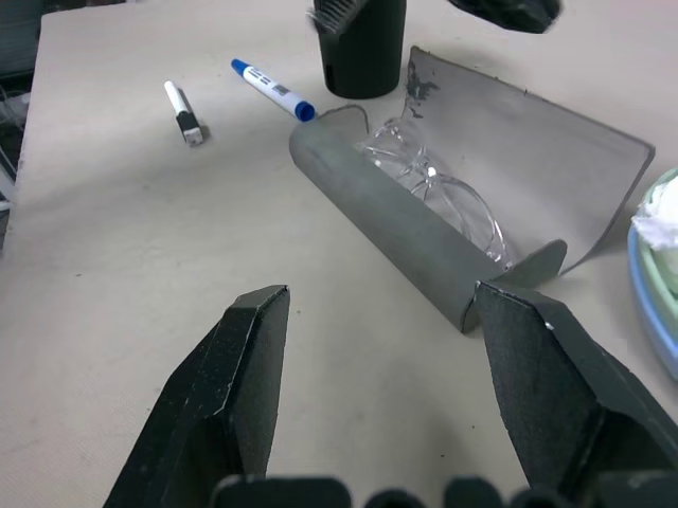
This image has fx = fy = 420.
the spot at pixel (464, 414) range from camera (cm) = 8.7
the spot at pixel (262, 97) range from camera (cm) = 27.2
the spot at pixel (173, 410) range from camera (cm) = 5.9
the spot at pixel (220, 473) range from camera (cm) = 6.0
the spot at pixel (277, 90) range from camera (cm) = 25.7
